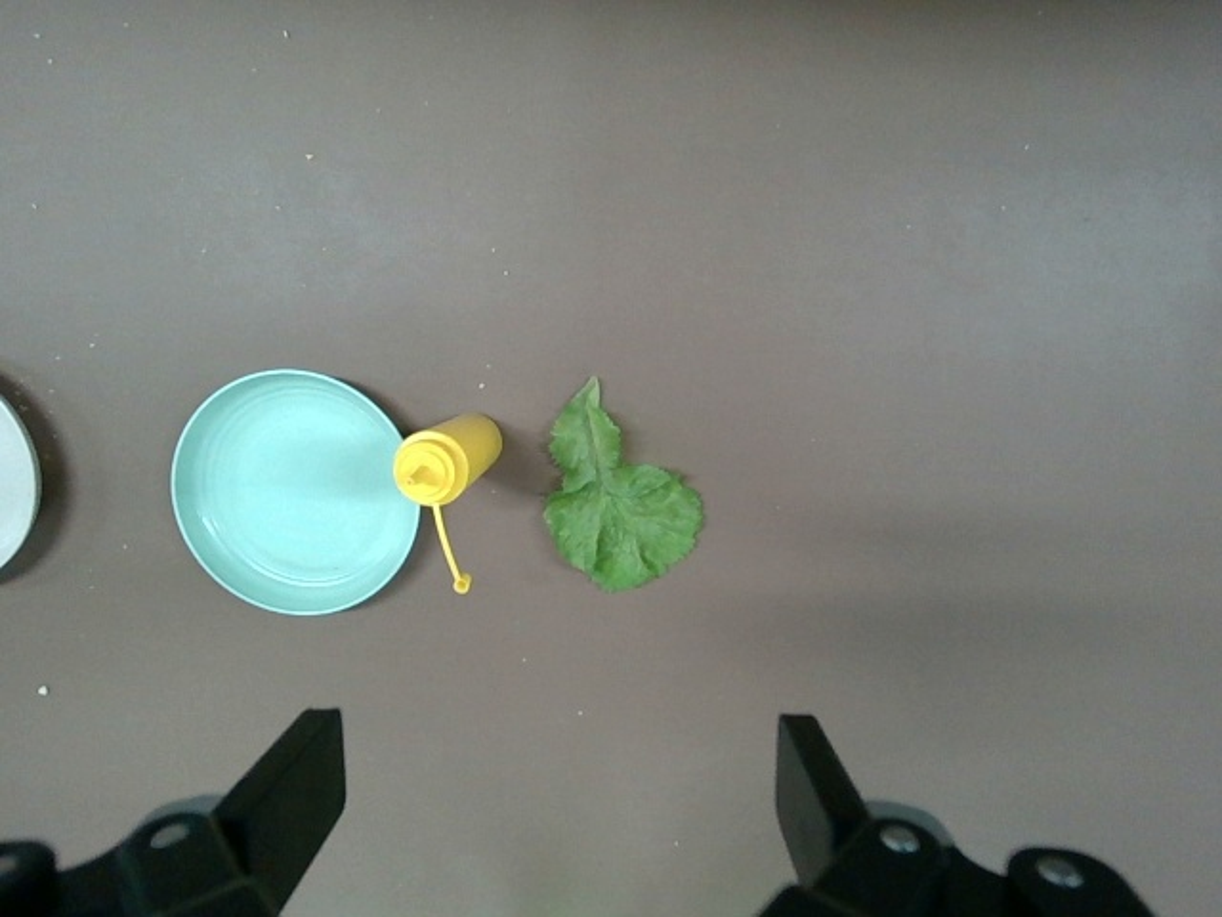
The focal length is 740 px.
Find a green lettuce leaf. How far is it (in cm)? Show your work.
Location: (625, 524)
Opposite edges: (552, 436), (668, 568)
Size in pixels = sqrt((668 - 552)^2 + (568 - 436)^2) = 176 px
Physical size: about 14.3 cm
Depth = focal length * physical size / size in pixels = 740 * 14.3 / 176 = 60.1 cm
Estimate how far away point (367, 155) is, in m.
0.560
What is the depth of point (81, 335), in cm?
58.7
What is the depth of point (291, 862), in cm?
12.6
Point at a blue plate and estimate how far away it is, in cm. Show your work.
Location: (291, 507)
Opposite edges: (263, 374), (322, 611)
Size in pixels = sqrt((322 - 263)^2 + (611 - 374)^2) = 244 px
Physical size: about 19.5 cm
Depth = focal length * physical size / size in pixels = 740 * 19.5 / 244 = 59.1 cm
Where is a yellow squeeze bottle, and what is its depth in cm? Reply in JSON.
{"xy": [443, 459], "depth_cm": 44.7}
